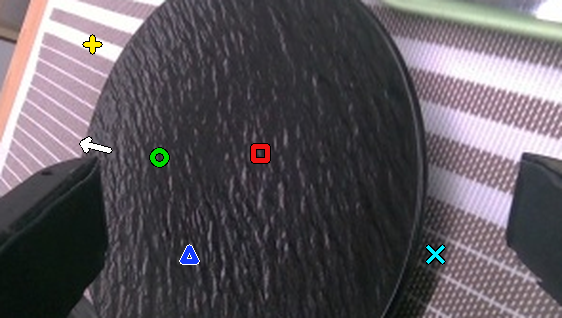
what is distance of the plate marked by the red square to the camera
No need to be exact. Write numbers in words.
eight inches
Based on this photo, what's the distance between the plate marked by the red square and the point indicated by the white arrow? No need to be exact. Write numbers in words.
seven inches
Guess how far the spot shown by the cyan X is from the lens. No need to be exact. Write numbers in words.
six inches
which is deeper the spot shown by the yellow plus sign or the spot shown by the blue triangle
the spot shown by the yellow plus sign
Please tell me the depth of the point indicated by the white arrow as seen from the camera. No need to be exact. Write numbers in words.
twelve inches
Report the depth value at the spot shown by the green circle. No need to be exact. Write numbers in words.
nine inches
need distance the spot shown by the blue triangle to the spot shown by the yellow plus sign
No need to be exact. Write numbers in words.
eight inches
